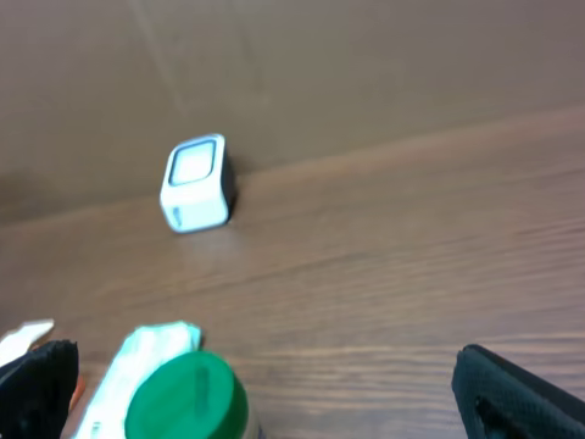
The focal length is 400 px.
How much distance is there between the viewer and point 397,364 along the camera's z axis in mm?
292

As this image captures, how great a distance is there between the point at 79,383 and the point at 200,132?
0.414m

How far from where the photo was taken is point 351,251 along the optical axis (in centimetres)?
41.3

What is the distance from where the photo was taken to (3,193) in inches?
31.52

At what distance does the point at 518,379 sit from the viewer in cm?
7.6

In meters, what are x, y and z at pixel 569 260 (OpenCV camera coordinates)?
(0.220, 0.032, 0.327)

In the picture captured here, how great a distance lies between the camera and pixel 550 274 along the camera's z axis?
32.1 cm

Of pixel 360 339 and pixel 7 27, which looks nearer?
pixel 360 339

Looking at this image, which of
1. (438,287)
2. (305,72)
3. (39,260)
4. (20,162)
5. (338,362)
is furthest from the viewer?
(20,162)

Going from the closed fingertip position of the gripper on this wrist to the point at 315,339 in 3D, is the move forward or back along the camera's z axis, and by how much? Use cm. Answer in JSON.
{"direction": "forward", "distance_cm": 23.6}

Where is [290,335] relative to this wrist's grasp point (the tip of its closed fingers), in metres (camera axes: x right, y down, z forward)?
(0.004, 0.066, 0.247)

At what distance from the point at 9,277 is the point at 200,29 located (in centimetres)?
48.7

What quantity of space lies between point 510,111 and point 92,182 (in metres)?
0.715

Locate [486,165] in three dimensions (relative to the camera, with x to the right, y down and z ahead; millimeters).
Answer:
(226, -64, 475)

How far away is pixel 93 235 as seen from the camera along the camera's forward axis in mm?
641

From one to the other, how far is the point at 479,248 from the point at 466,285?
5.0 cm

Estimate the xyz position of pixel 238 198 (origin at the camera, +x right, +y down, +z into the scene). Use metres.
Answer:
(-0.083, -0.032, 0.595)

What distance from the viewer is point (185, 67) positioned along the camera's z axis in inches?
23.00

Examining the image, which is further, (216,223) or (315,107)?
(315,107)

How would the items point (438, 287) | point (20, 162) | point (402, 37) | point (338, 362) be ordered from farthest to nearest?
1. point (20, 162)
2. point (402, 37)
3. point (438, 287)
4. point (338, 362)

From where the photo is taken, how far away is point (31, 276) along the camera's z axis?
0.581 metres

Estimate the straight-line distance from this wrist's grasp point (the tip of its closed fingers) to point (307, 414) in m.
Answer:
0.211

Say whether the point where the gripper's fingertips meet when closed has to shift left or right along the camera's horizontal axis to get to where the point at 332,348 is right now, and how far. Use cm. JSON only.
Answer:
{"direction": "right", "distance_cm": 3.8}

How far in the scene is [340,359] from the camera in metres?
0.308

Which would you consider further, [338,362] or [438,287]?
[438,287]

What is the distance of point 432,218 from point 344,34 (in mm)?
279

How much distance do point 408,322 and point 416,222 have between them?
135 mm
